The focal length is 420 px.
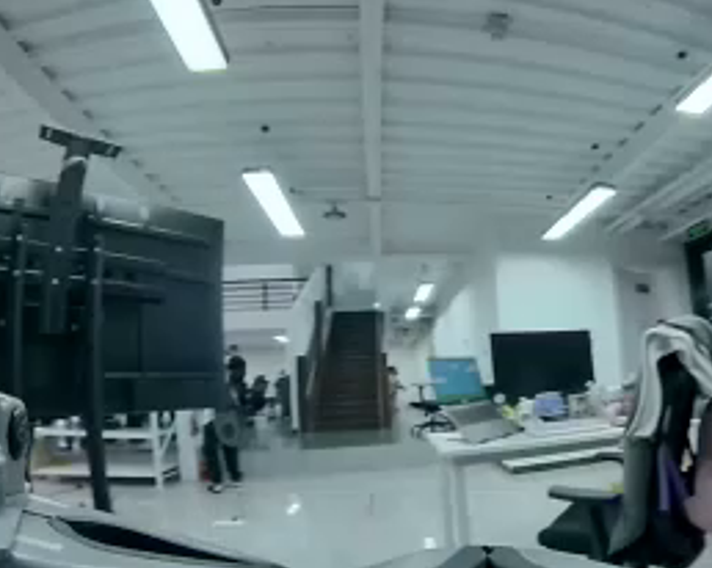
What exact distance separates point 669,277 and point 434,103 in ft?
9.972

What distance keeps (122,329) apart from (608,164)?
11.099ft

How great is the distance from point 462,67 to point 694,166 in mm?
2223

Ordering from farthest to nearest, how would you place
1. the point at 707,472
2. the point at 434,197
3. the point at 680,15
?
the point at 434,197
the point at 680,15
the point at 707,472

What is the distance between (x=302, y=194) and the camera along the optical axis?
3895 mm

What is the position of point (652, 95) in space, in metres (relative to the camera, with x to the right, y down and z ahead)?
(1.830, -1.324, 2.184)

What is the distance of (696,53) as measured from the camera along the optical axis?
5.760ft

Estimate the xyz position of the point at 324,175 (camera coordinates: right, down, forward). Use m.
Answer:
(-0.284, -0.916, 3.635)

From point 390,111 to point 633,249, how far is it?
2862 mm

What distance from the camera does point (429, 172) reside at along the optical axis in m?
3.482

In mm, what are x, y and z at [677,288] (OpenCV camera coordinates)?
(3263, -33, 3469)

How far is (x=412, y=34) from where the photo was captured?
2112 mm

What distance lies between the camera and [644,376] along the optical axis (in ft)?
3.233

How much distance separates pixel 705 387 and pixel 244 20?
2564mm

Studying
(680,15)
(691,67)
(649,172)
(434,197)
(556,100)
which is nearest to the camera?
(680,15)

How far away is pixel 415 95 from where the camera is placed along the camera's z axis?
2592 mm

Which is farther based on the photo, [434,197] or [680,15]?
[434,197]

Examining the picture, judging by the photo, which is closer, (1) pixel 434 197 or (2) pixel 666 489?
(2) pixel 666 489

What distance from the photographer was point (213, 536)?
269.1 centimetres

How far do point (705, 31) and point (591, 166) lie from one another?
159.6 centimetres

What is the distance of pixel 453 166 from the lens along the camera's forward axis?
3375mm

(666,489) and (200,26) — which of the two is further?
(200,26)

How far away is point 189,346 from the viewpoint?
56.69 inches
